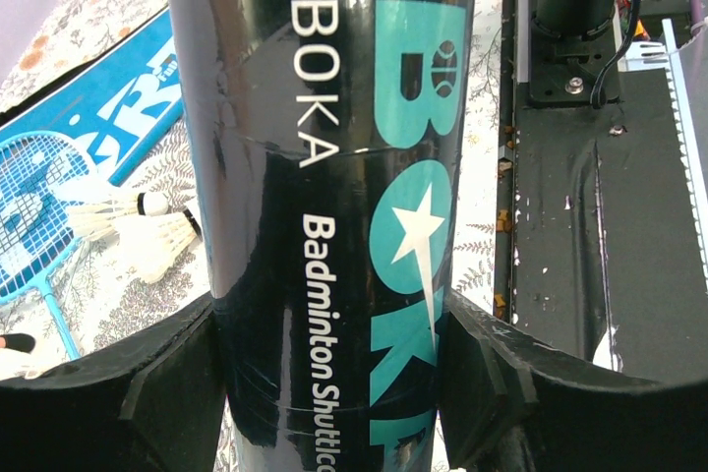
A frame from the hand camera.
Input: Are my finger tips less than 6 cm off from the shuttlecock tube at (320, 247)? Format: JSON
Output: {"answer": false}
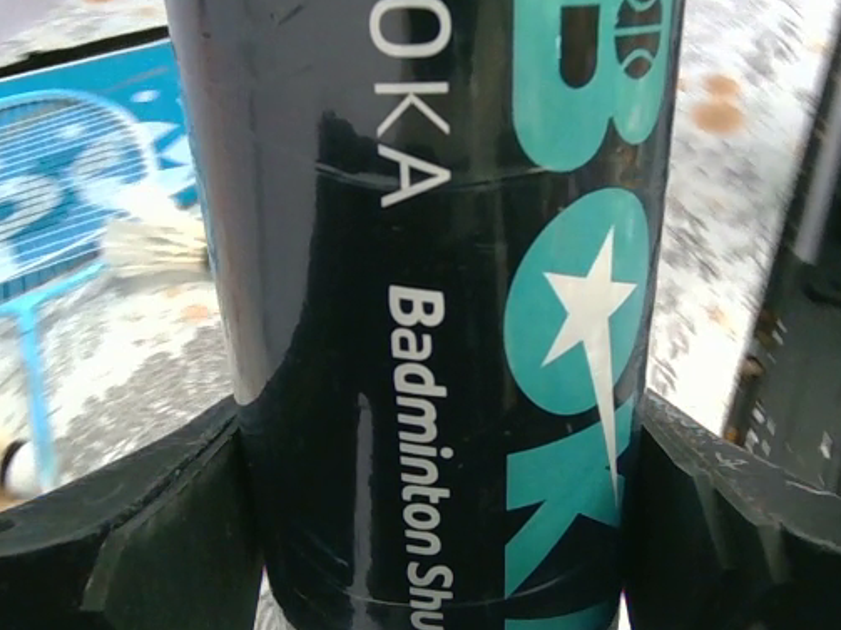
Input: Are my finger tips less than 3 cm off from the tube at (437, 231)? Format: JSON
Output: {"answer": false}
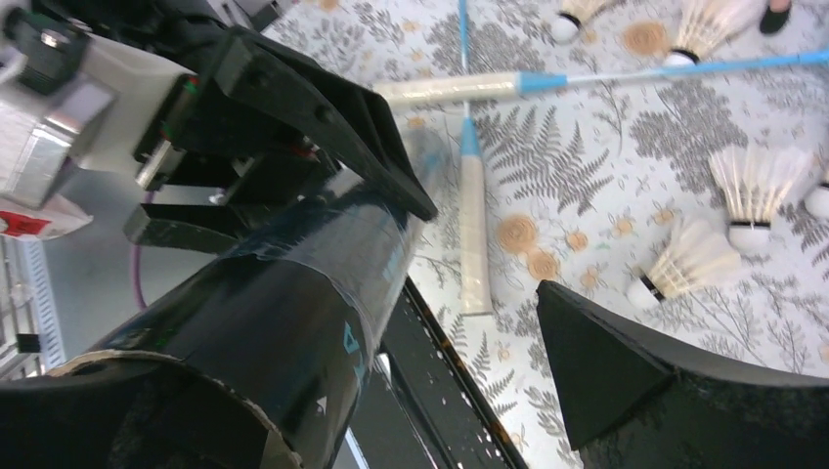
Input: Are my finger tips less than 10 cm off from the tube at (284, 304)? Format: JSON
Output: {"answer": true}
